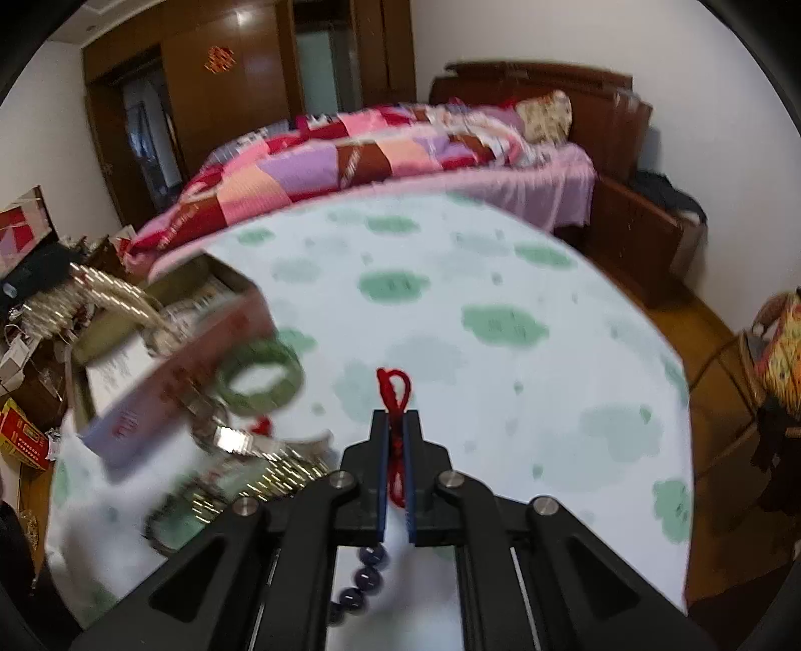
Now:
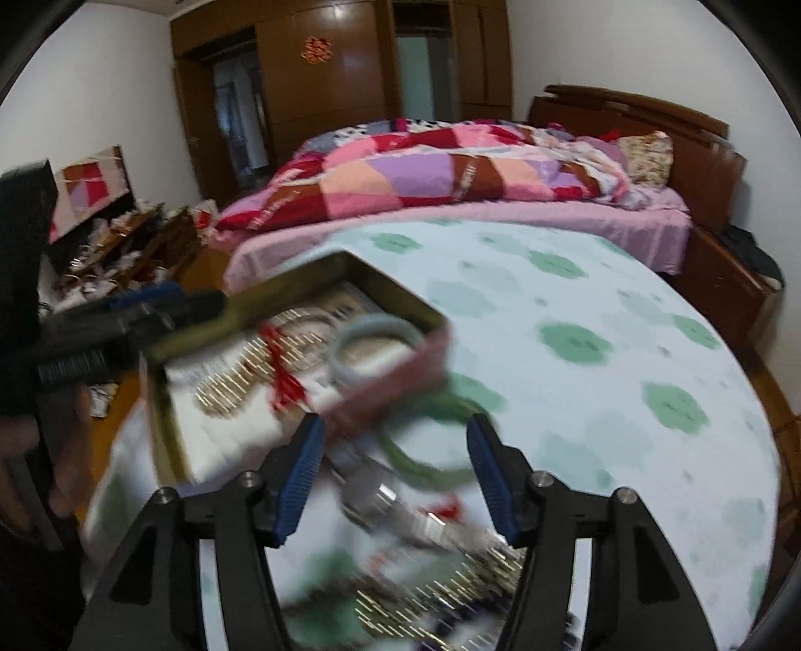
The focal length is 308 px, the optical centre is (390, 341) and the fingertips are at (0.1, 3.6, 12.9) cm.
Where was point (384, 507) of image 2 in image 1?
[216, 431]
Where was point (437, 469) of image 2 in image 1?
[247, 397]
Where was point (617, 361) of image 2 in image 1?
[433, 293]
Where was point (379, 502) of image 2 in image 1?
[213, 427]
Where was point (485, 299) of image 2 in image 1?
[318, 266]
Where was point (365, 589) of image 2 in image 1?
[203, 495]
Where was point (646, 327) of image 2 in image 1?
[477, 260]
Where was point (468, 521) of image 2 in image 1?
[275, 435]
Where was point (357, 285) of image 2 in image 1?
[217, 277]
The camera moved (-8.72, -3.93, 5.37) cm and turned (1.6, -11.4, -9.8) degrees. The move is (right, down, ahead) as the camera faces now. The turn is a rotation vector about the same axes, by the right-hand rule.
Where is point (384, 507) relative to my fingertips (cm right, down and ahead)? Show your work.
Same point in image 1: (216, 431)
Lens distortion: too large to triangulate
Depth by eye ≈ 14.7 cm
Right of the camera ≈ -0.3 cm
Down from the camera ≈ 8.8 cm
Offset = (right, down, depth) − fingertips = (-0.3, 8.8, 14.7) − (0.1, 3.6, 12.9) = (-0.4, 5.2, 1.8) cm
If I closed now, would that point be between the fingertips? no
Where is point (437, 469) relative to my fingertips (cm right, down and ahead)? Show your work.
Same point in image 1: (247, 397)
Lens distortion: too large to triangulate
Depth by eye ≈ 15.6 cm
Right of the camera ≈ 2.6 cm
Down from the camera ≈ 7.0 cm
Offset = (right, down, depth) − fingertips = (2.6, 7.0, 15.6) − (0.1, 3.6, 12.9) = (2.5, 3.4, 2.7) cm
If I closed now, would that point be between the fingertips? no
